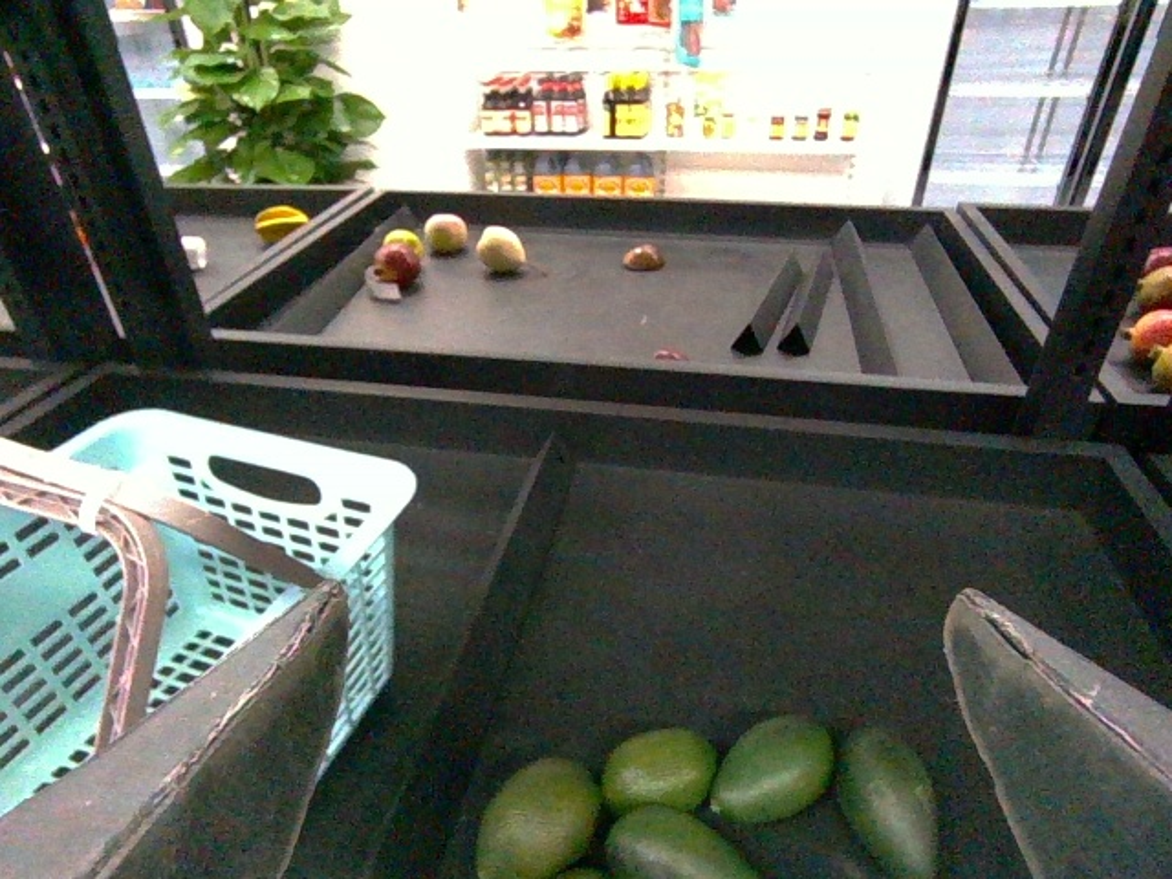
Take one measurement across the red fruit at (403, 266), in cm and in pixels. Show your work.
Real size: about 8.0 cm
Opposite edges: (375, 254), (419, 274)
Size in pixels = sqrt((419 - 375)^2 + (274 - 254)^2) = 48 px
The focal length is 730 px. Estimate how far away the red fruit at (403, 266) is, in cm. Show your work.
Depth = focal length * real size / size in pixels = 730 * 8.0 / 48 = 121.7 cm
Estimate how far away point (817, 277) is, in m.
1.269
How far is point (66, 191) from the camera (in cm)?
81.7
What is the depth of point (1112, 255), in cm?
66.0
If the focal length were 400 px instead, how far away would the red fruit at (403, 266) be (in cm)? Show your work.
Depth = focal length * real size / size in pixels = 400 * 8.0 / 48 = 66.7 cm
